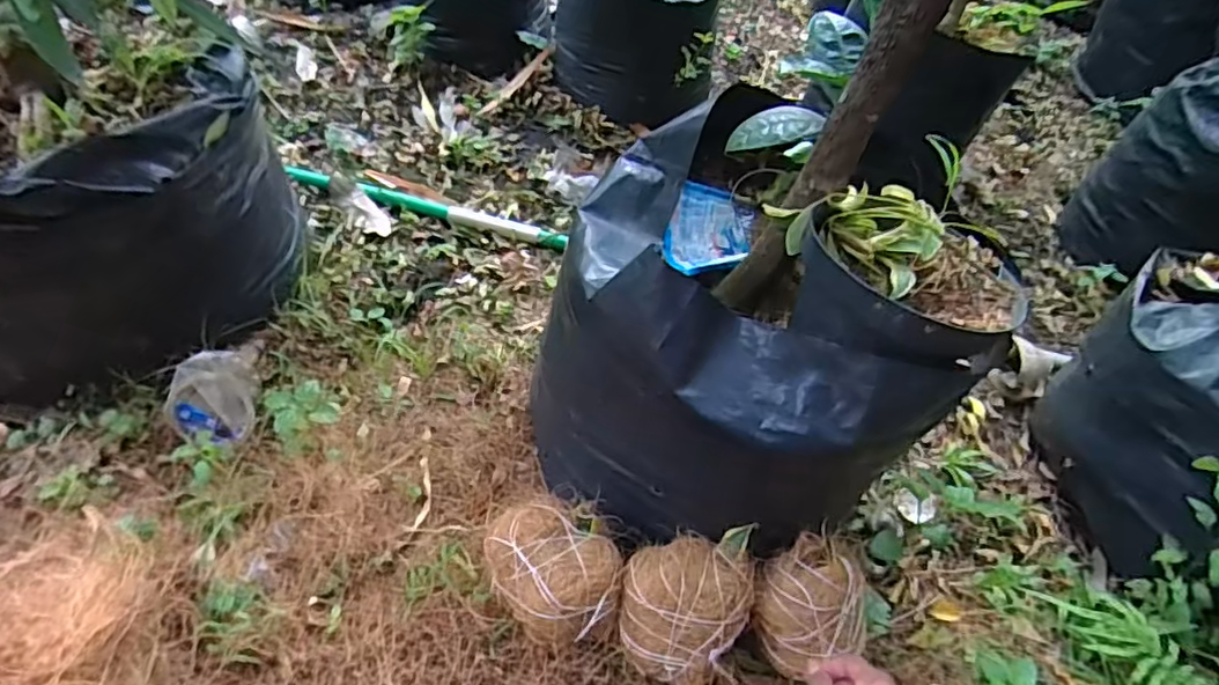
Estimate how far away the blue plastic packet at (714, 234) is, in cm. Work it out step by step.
Opposite edges: (692, 181), (692, 276)
True size ≈ 8.5 cm
Size in the image = 276 − 181 = 95 px
Focal length ≈ 690 px
Depth = focal length × true size ÷ size in the image = 690 × 8.5 ÷ 95 = 61.7 cm
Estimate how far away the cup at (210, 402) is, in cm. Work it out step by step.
Opposite edges: (163, 408), (255, 408)
True size ≈ 8.7 cm
Size in the image = 255 − 163 = 92 px
Depth = focal length × true size ÷ size in the image = 690 × 8.7 ÷ 92 = 65.2 cm
